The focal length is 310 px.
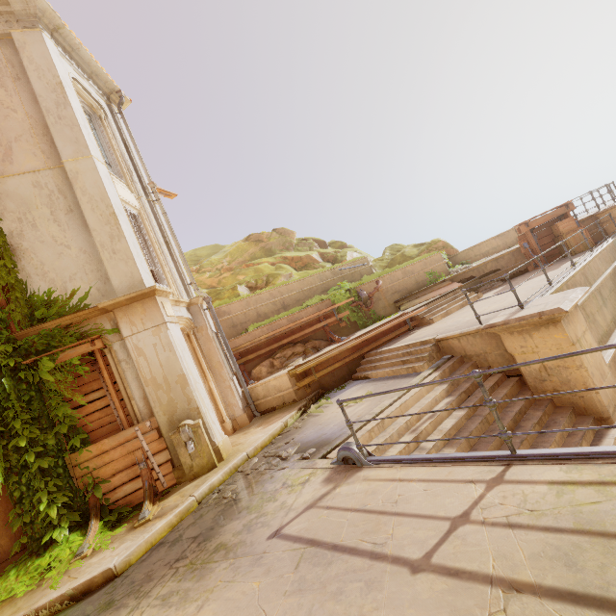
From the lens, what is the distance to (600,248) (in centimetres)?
1068

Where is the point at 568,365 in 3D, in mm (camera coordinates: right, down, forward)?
(5075, 1116, 6004)

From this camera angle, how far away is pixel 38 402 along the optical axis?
6.55m

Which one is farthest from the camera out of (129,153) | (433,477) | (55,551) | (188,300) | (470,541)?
(129,153)

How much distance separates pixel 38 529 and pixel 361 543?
6648mm

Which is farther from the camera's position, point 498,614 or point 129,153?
point 129,153

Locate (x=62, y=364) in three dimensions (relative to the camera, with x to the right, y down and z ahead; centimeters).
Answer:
(-551, 126, 690)

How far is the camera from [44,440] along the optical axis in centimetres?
638

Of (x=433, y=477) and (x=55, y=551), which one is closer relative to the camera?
(x=433, y=477)

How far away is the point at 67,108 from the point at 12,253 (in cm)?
409

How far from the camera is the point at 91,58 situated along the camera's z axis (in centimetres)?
988

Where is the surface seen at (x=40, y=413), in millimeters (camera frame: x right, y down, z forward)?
(-5640, 2226, 6504)

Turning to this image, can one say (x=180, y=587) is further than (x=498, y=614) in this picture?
Yes

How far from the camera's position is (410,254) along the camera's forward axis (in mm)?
21391

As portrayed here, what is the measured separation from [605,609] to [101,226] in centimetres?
987

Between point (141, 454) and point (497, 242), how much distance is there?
21.5 meters

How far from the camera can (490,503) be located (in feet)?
9.50

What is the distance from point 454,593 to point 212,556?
3144mm

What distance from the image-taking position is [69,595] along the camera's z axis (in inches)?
172

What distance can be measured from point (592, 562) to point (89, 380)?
28.4 feet

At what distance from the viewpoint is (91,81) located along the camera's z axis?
10.2 m

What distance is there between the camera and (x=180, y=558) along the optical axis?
431 centimetres

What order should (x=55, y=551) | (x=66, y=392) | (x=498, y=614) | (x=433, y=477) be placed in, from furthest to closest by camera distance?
1. (x=66, y=392)
2. (x=55, y=551)
3. (x=433, y=477)
4. (x=498, y=614)
